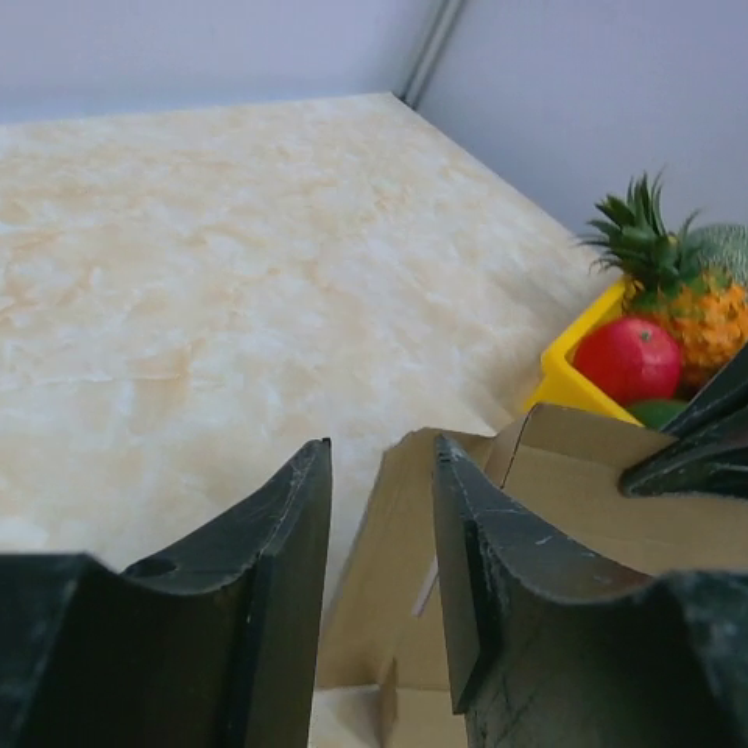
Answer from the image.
1. When the yellow fruit tray @ <563, 385> is dragged toward the photo's centre, which side of it leads, left or right?
Left.
2. If the camera were level and pointing due north, would the yellow fruit tray @ <563, 385> be toward the east or west?
East.
